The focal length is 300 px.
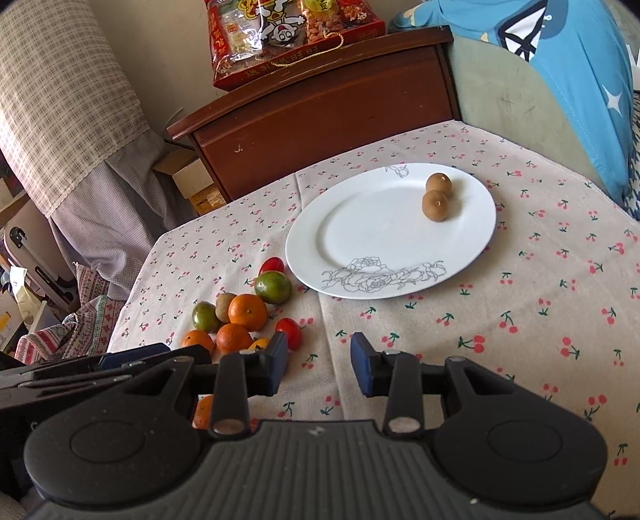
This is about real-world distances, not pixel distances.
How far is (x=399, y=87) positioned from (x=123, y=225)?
0.616 metres

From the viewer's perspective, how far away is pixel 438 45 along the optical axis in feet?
1.144

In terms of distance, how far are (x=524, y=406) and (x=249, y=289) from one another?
26.5cm

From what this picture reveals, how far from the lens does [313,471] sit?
4.4 centimetres

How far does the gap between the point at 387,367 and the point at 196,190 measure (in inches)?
25.60

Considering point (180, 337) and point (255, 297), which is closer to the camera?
point (255, 297)

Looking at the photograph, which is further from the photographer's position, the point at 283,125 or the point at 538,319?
the point at 283,125

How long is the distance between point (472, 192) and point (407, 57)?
0.283 metres

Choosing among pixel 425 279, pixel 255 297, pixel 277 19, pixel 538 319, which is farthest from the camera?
pixel 277 19

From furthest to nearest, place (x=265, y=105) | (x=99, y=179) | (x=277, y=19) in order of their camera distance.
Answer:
(x=99, y=179) → (x=277, y=19) → (x=265, y=105)

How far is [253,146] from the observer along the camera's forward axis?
0.460 meters

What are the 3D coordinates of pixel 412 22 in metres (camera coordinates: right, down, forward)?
(0.185, -0.478, 0.406)

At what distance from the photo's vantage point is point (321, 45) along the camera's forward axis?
0.496 meters

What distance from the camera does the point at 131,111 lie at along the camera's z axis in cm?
55.5

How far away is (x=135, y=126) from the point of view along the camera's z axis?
569 mm

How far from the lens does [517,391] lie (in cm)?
6.1

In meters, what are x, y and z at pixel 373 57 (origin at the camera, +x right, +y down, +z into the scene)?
(0.087, -0.321, 0.364)

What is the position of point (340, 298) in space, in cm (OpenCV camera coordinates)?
(1.9, 2.3, 23.3)

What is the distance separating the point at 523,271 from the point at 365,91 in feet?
1.204

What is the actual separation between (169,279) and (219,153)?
23.2 centimetres

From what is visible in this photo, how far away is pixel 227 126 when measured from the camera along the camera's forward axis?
1.424ft

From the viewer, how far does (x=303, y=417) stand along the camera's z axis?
170 mm

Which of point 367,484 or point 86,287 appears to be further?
point 86,287
